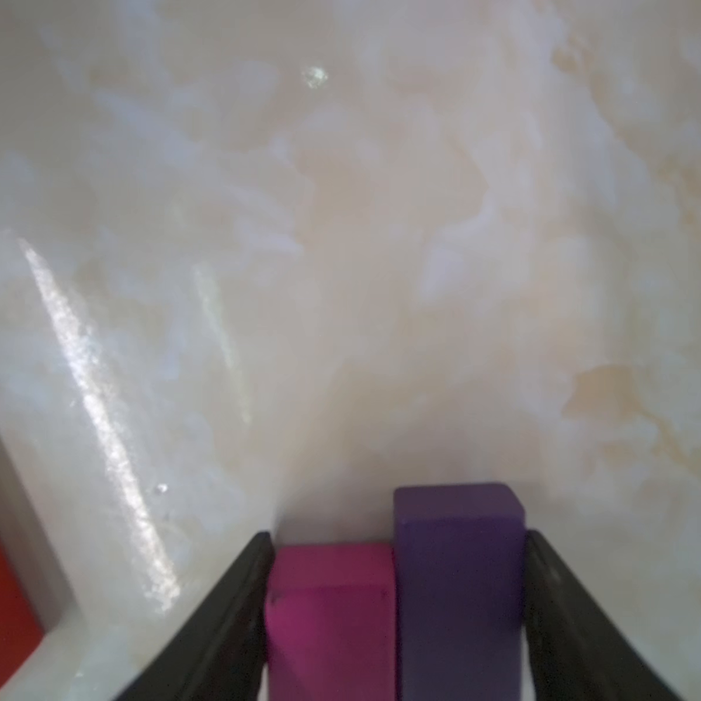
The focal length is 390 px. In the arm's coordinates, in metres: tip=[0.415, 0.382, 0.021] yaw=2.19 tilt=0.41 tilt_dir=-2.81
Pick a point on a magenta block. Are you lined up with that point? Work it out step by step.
Magenta block: pixel (329, 606)
Where the gripper would land: (397, 560)
Error right in the picture ≈ -0.016 m
Error up in the picture ≈ -0.002 m
Picture right, in the arm's axes = (cos(yaw), sin(yaw)) = (cos(2.19), sin(2.19)) = (-0.580, 0.814)
Picture up, in the arm's axes = (-sin(yaw), cos(yaw)) = (-0.814, -0.580)
Move = error right · picture right + error up · picture up = -0.016 · (-0.580, 0.814) + (-0.002) · (-0.814, -0.580) = (0.011, -0.012) m
Target = tip + move = (0.415, 0.382) + (0.011, -0.012) = (0.426, 0.370) m
Distance to move = √(0.011² + (-0.012)²) = 0.016 m
Lined up (within 0.02 m)? 0.016 < 0.02, so yes
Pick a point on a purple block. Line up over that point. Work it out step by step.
Purple block: pixel (457, 576)
Where the gripper would land: (397, 560)
Error right in the picture ≈ 0.012 m
Error up in the picture ≈ 0.001 m
Picture right, in the arm's axes = (cos(yaw), sin(yaw)) = (cos(2.19), sin(2.19)) = (-0.580, 0.814)
Picture up, in the arm's axes = (-sin(yaw), cos(yaw)) = (-0.814, -0.580)
Move = error right · picture right + error up · picture up = 0.012 · (-0.580, 0.814) + 0.001 · (-0.814, -0.580) = (-0.008, 0.009) m
Target = tip + move = (0.415, 0.382) + (-0.008, 0.009) = (0.407, 0.391) m
Distance to move = √((-0.008)² + 0.009²) = 0.012 m
Lined up already (within 0.02 m)? 0.012 < 0.02, so yes
